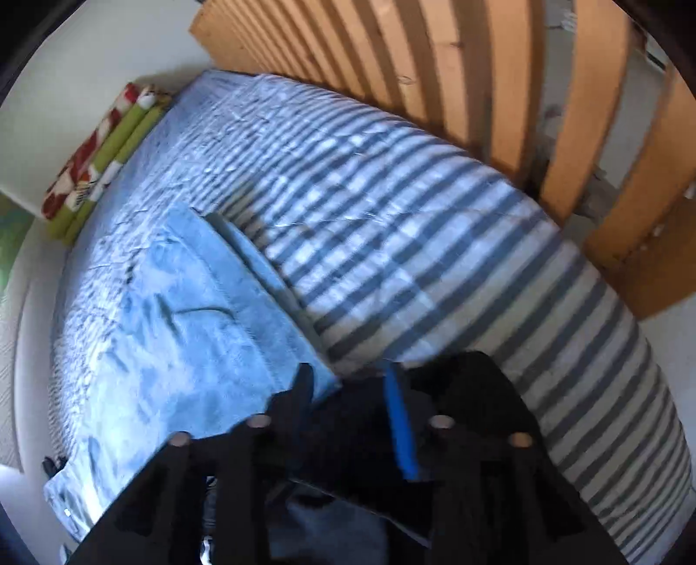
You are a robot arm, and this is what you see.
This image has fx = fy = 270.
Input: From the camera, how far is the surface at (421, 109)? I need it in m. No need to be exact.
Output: 0.22
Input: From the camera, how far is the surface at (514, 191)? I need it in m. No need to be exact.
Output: 0.16
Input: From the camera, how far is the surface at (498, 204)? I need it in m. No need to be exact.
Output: 0.16
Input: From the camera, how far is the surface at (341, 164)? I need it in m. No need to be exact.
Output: 0.22
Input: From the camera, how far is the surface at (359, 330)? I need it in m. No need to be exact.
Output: 0.17
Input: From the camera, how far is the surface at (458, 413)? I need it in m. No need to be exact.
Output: 0.12
